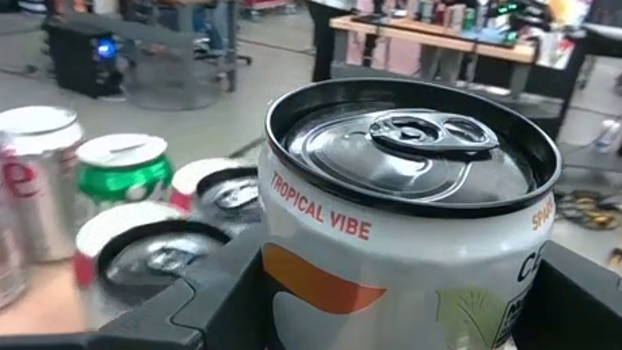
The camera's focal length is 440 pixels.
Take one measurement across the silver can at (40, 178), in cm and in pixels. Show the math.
Physical size ≈ 12.7 cm
Endpoints: (32, 106), (51, 259)
Apparent size = sqrt((51 - 32)^2 + (259 - 106)^2) = 154 px
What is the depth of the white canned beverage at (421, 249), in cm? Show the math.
Physical size ≈ 4.8 cm
Endpoints: (263, 249), (541, 249)
Apparent size = 541 - 263 = 278 px
Distance from the camera = focal length * physical size / apparent size = 440 * 4.8 / 278 = 7.6 cm
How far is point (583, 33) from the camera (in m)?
2.78
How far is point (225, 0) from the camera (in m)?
3.27
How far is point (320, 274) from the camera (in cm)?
7.0
